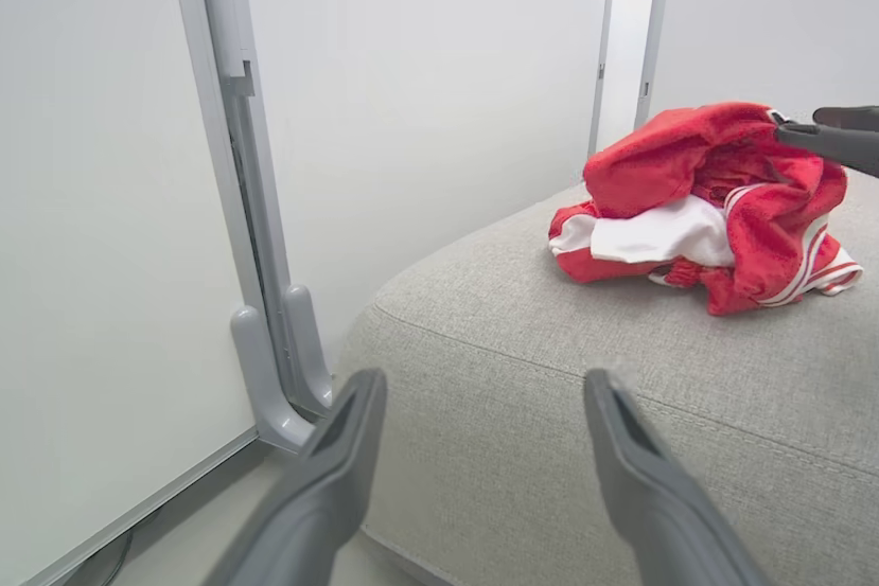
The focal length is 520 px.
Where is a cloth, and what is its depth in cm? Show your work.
Position in the image: (706, 153)
Edges: (682, 109), (715, 314)
Apparent size = sqrt((715 - 682)**2 + (314 - 109)**2) = 208 px
Real size ~ 13.4 cm
Distance = focal length * real size / apparent size = 520 * 13.4 / 208 = 33.5 cm
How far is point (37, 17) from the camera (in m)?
0.375
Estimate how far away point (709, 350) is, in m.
0.324
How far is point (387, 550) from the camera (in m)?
0.485
